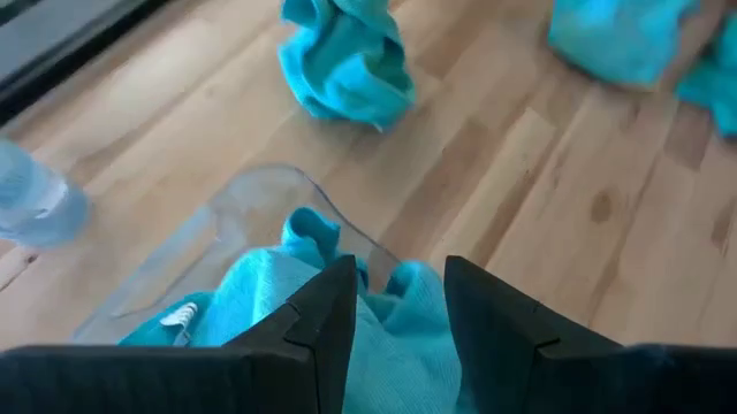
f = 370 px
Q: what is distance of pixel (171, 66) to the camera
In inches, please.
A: 14.1 inches.
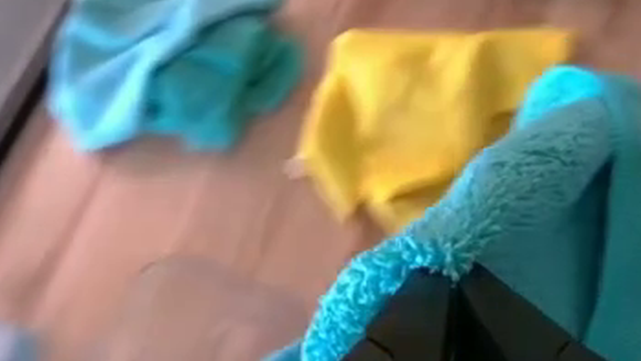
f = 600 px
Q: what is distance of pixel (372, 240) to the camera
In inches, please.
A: 17.3 inches.
